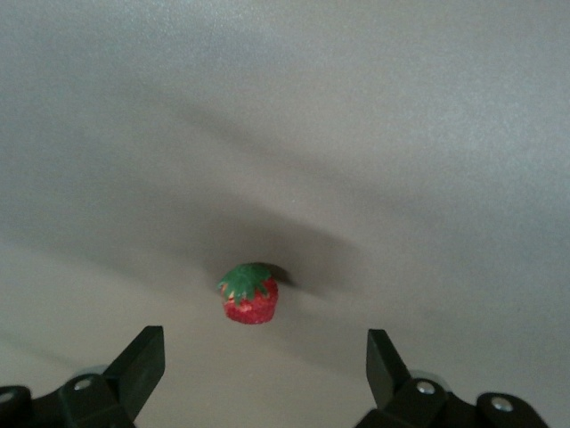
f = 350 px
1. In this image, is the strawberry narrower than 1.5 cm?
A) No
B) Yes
A
